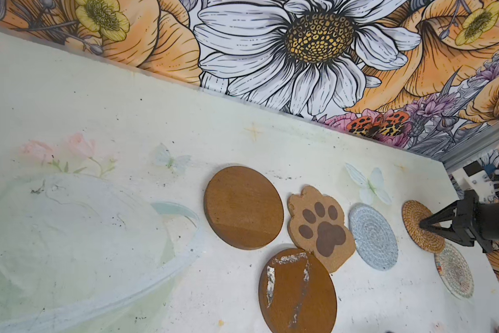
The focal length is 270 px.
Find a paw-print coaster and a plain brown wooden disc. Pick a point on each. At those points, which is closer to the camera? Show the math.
Paw-print coaster: at (319, 233), depth ≈ 40.2 cm
Plain brown wooden disc: at (241, 201), depth ≈ 35.3 cm
Comparison: 35.3 < 40.2
Answer: plain brown wooden disc
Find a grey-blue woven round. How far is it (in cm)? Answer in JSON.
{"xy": [370, 228], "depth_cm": 46.3}
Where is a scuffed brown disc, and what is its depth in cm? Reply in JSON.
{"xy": [297, 297], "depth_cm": 33.0}
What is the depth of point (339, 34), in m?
0.404
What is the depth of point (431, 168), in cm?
69.2
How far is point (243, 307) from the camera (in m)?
0.304
